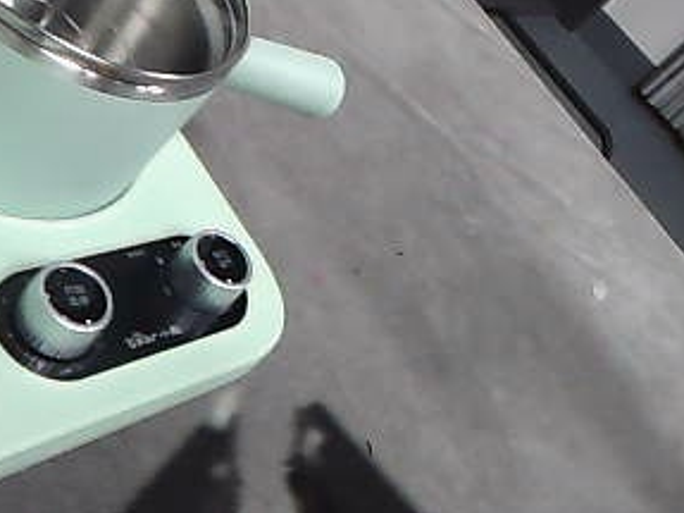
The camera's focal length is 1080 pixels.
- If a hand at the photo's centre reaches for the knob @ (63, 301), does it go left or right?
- Left.
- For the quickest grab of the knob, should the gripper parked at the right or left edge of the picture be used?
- Left.
